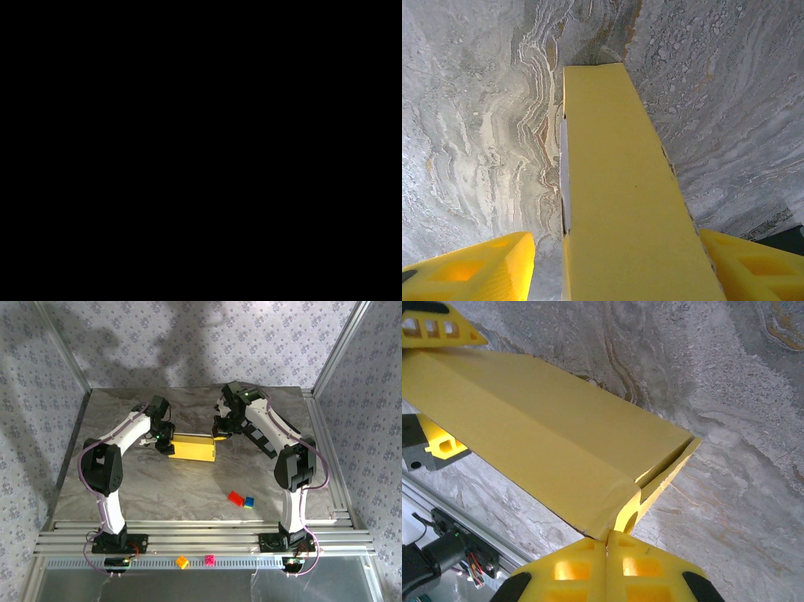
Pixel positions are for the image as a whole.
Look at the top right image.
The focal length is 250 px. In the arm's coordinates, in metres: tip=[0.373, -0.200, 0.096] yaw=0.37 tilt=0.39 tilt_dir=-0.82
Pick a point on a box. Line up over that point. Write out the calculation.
Box: pixel (622, 188)
Spot straight below the gripper: (589, 114)
Error right in the picture: about 0.004 m
Error up in the picture: about 0.031 m, ignoring height (the point only appears below the landing spot because of the viewpoint)
Picture right, in the arm's axes = (cos(yaw), sin(yaw)) = (cos(0.37), sin(0.37)) = (0.932, 0.362)
Picture up, in the arm's axes = (-sin(yaw), cos(yaw)) = (-0.362, 0.932)
Move = error right * picture right + error up * picture up = 0.004 * (0.932, 0.362) + 0.031 * (-0.362, 0.932) = (-0.007, 0.030) m
Goal = tip + move = (0.373, -0.200) + (-0.007, 0.030) = (0.366, -0.170) m
Distance to move = sqrt((-0.007)^2 + 0.030^2) = 0.031 m
Lined up to begin with (within 0.02 m)? 0.031 >= 0.02, so no
